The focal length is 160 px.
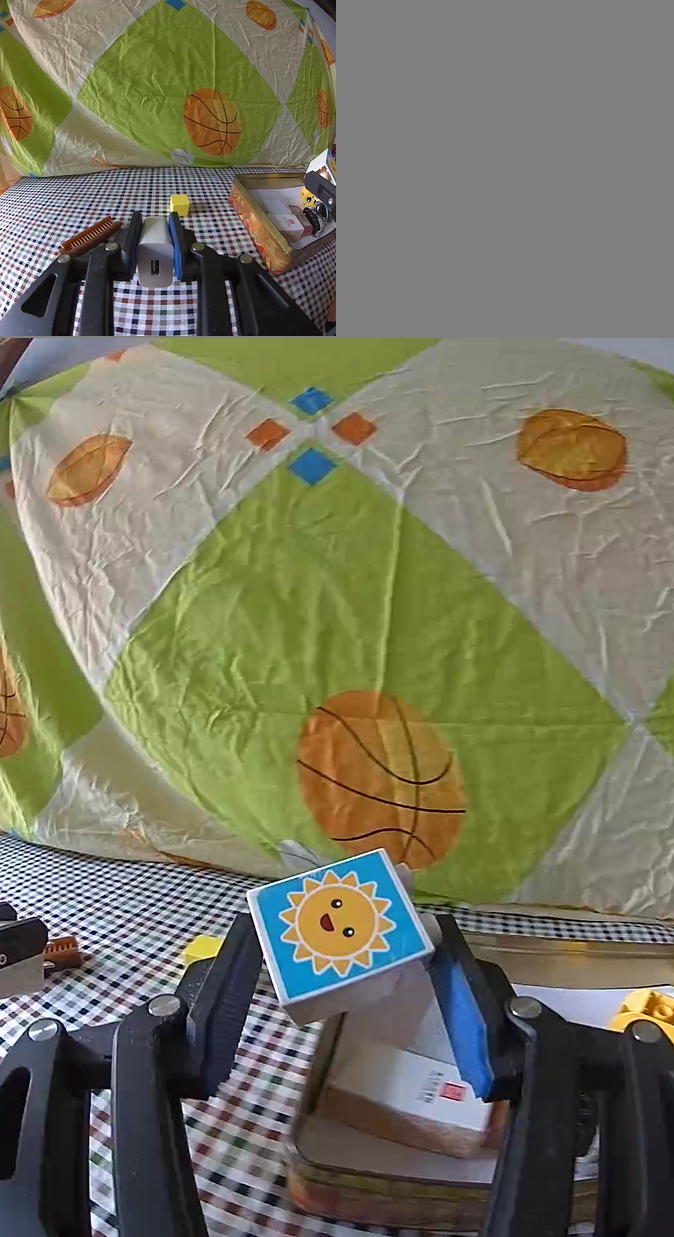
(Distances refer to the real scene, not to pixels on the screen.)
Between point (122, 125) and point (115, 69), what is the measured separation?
0.425 feet

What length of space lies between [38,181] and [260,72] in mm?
670

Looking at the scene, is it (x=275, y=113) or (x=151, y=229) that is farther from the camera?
(x=275, y=113)

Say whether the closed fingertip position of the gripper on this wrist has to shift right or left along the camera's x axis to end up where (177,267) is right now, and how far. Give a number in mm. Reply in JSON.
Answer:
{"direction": "right", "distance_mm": 17}

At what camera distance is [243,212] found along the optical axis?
0.24 metres

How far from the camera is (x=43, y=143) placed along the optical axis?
30.5cm

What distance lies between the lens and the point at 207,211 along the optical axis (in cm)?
26.8

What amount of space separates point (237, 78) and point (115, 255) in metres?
0.40

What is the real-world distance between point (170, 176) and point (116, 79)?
0.25 metres

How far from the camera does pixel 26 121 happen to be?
0.876ft

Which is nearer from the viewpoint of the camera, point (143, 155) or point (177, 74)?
point (177, 74)

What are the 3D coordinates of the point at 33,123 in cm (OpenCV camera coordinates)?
(-33.1, -11.9, 27.8)

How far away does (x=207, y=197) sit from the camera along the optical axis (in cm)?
30.8

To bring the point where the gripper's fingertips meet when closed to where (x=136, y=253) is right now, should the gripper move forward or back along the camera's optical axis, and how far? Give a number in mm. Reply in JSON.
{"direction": "back", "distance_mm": 51}

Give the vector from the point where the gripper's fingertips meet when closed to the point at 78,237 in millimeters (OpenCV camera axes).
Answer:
(-111, 54, 49)

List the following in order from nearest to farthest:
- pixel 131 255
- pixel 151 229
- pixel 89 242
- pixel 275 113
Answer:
pixel 131 255 < pixel 151 229 < pixel 89 242 < pixel 275 113

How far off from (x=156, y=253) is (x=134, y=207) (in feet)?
0.66

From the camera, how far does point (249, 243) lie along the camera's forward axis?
0.20m

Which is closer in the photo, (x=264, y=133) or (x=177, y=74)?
(x=177, y=74)

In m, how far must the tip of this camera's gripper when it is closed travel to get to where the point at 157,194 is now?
0.18

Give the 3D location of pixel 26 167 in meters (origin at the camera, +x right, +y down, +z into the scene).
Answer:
(-0.391, -0.009, 0.308)

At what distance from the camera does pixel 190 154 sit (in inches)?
15.13

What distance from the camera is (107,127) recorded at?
1.104ft

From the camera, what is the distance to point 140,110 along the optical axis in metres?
0.32

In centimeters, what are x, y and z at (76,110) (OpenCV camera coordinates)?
(-20.8, -13.7, 30.6)

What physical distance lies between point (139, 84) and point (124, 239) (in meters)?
0.30

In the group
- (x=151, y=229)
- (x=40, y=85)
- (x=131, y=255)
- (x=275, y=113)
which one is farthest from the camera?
(x=275, y=113)
